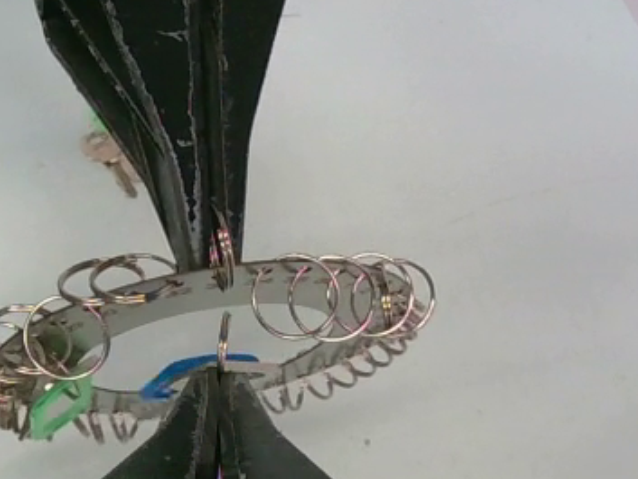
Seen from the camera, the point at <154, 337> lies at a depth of 0.40 m.
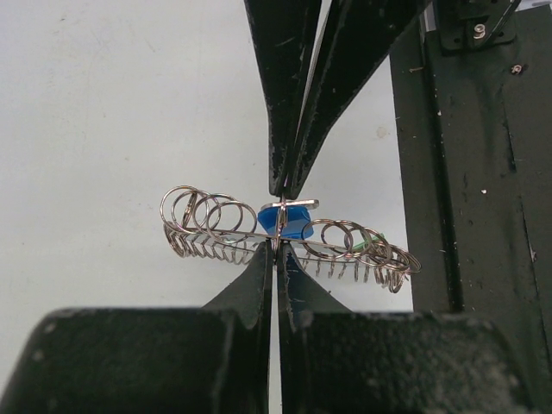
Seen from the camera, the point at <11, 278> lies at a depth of 0.43 m.
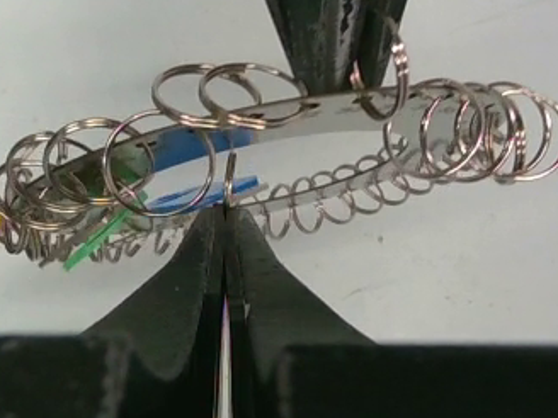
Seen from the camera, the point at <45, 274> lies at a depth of 0.34 m.
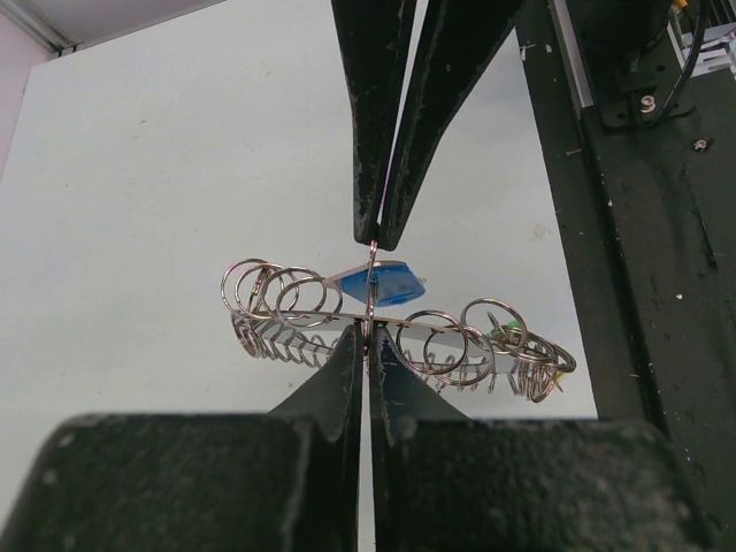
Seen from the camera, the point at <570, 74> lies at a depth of 0.43 m.
